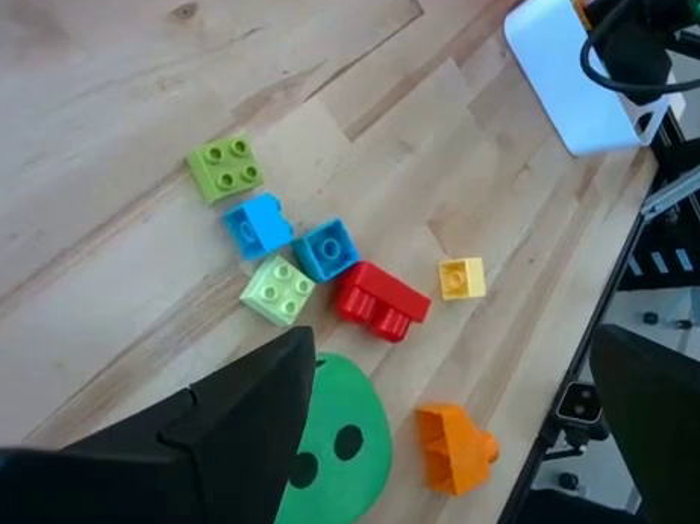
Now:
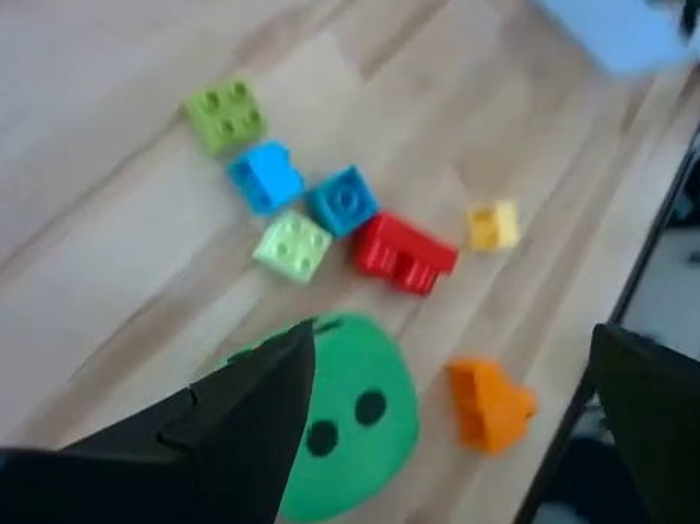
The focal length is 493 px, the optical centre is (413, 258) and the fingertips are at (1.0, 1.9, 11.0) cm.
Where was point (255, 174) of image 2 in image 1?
[249, 223]
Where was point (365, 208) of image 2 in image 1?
[347, 257]
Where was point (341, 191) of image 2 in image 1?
[326, 241]
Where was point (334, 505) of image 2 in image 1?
out of view
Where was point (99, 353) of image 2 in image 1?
[87, 388]
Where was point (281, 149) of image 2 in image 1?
[274, 201]
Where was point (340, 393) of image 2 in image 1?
[321, 427]
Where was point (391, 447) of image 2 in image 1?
[366, 483]
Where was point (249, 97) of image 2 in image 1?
[248, 154]
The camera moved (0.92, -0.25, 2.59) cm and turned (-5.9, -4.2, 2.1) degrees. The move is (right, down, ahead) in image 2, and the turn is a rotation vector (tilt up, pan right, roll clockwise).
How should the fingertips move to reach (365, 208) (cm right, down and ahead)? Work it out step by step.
In image 1: (347, 257)
Lens distortion: small
With the camera's turn undone = (347, 257) rotated by (5.9, 4.2, -2.1) degrees = (382, 208)
Disparity in x = 382 − 365 = 17 px
Pixels from centre = 382 − 413 = -31 px
Depth = (focal length × move right − pixels from centre × move ahead) / disparity = (493 × 0.92 − (-31) × 2.59) / 17 = (453.56 − (-80.29)) / 17 = 533.85 / 17 = 31.4 cm
Right of the camera = (x − centre x) × depth / focal length = (365 − 413) × 31.4 / 493 = -3.1 cm
Down from the camera = (y − centre y) × depth / focal length = (208 − 258) × 31.4 / 493 = -3.2 cm
From the fingertips = (right, down, depth) − fingertips = (-3.1, -3.2, 31.4) − (1.0, 1.9, 11.0) = (-4.1, -5.1, 20.4) cm
If I closed now, would that point be between the fingertips? no
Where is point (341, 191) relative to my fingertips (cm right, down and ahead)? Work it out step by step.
In image 1: (326, 241)
Lens distortion: small
With the camera's turn undone = (326, 241) rotated by (5.9, 4.2, -2.1) degrees = (361, 193)
Disparity in x = 361 − 341 = 20 px
Pixels from centre = 361 − 413 = -52 px
Depth = (focal length × move right − pixels from centre × move ahead) / disparity = (493 × 0.92 − (-52) × 2.59) / 20 = (453.56 − (-134.68)) / 20 = 588.24 / 20 = 29.4 cm
Right of the camera = (x − centre x) × depth / focal length = (341 − 413) × 29.4 / 493 = -4.3 cm
Down from the camera = (y − centre y) × depth / focal length = (191 − 258) × 29.4 / 493 = -4.0 cm
From the fingertips = (right, down, depth) − fingertips = (-4.3, -4.0, 29.4) − (1.0, 1.9, 11.0) = (-5.3, -5.9, 18.4) cm
If I closed now, would that point be between the fingertips? no
